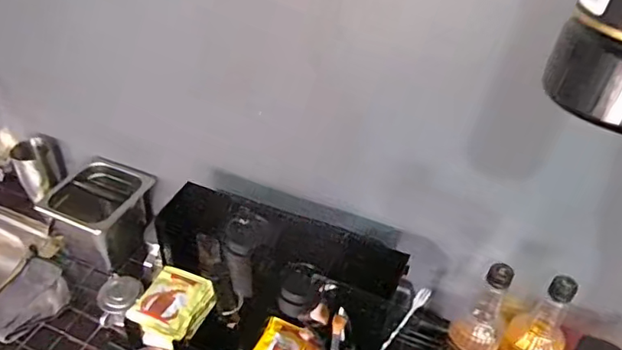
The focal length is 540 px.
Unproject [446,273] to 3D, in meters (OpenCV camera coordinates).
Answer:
(0.209, 0.155, 0.851)

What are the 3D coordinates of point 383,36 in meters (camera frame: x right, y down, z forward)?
(0.093, -0.182, 0.748)

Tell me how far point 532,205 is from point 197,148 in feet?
1.942

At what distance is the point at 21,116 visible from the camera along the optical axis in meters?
1.120

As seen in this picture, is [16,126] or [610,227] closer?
[610,227]

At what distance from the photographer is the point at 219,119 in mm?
1007

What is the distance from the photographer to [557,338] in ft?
2.504

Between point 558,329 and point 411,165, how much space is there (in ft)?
0.996

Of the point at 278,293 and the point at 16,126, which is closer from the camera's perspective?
the point at 278,293

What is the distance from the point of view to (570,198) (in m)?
0.698

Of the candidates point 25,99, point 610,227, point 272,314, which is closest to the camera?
point 610,227

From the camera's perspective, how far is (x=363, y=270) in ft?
2.856

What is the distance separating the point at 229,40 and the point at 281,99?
0.453 feet

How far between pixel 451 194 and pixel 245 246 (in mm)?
317

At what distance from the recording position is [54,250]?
3.564 feet

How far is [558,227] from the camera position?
721mm

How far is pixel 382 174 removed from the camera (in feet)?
2.774

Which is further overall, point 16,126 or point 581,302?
point 16,126

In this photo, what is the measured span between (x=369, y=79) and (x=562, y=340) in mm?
450

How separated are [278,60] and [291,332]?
1.543 ft

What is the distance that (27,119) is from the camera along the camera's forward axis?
3.724 feet

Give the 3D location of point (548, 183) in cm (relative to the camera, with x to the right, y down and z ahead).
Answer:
(29.6, 1.3, 71.1)

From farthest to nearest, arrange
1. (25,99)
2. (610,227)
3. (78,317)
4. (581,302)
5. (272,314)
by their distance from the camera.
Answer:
1. (25,99)
2. (78,317)
3. (272,314)
4. (581,302)
5. (610,227)
